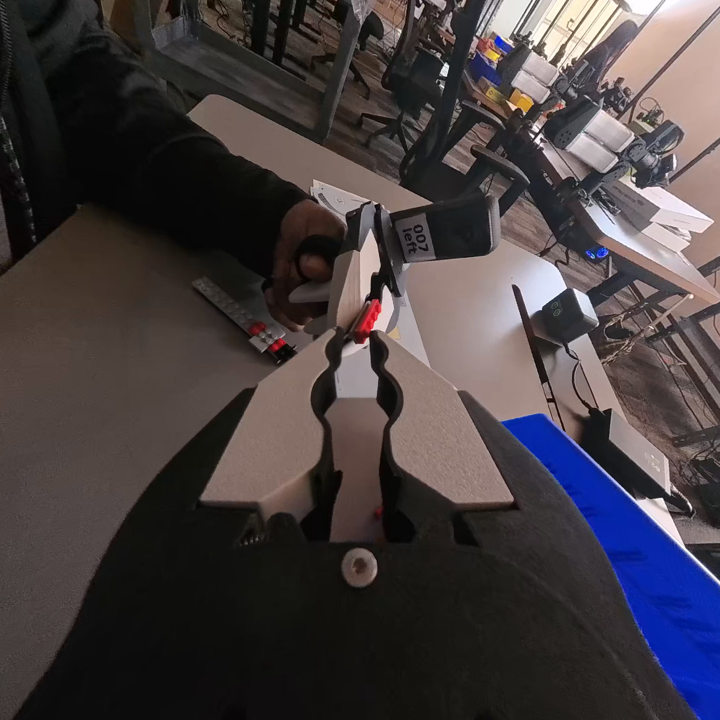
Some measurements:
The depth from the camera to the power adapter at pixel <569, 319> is 495 millimetres.
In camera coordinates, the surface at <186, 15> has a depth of 1663 millimetres.
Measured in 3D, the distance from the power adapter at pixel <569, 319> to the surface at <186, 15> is 2532 millimetres.
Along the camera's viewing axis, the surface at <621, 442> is 400 millimetres out.
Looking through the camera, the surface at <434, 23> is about 2883 millimetres away.
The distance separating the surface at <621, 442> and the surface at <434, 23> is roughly 4165 millimetres.
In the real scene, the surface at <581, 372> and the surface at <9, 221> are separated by 707 millimetres, point to point.
